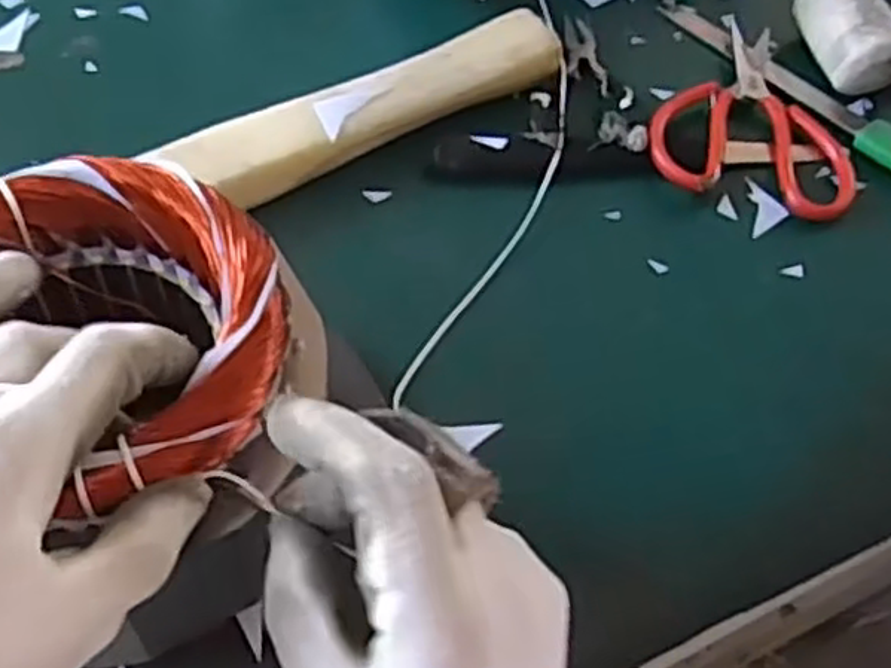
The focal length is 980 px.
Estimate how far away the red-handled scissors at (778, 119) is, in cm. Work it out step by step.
Edge pixels: (698, 84), (828, 223)
True size parallel to the image plane ≈ 11.1 cm
Size in the image = √((828 - 698)² + (223 - 84)²) = 190 px
Depth = focal length × true size / size in the image = 980 × 11.1 / 190 = 57.3 cm
